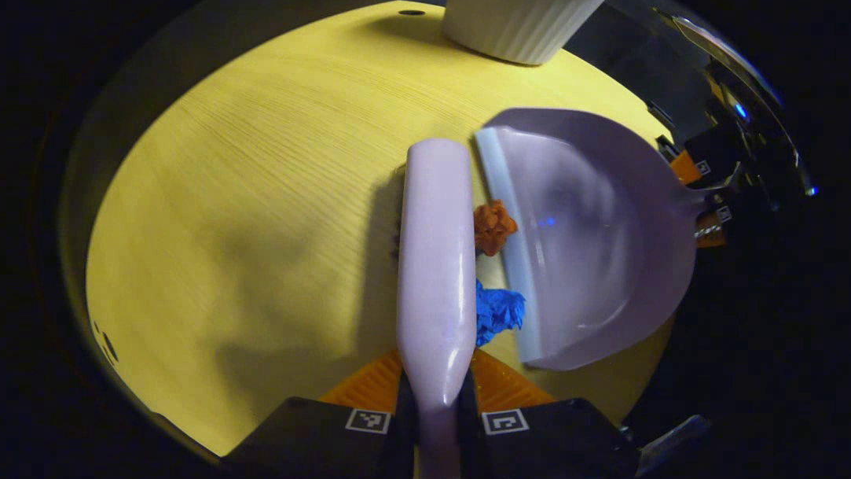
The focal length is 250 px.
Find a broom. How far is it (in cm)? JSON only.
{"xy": [436, 262], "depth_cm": 11.2}
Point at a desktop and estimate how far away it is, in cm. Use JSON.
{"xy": [261, 183], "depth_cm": 16.0}
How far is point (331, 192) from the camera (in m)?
0.166
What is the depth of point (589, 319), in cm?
16.4
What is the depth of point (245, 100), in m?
0.173
